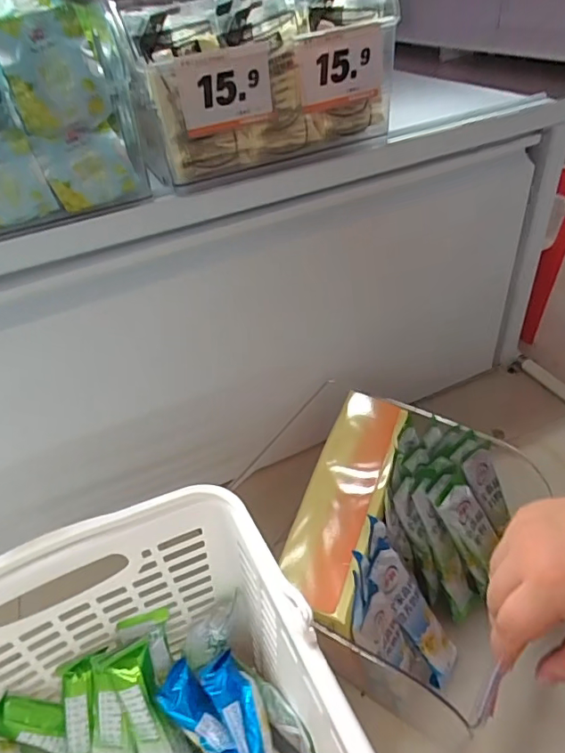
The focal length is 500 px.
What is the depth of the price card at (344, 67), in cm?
45.6
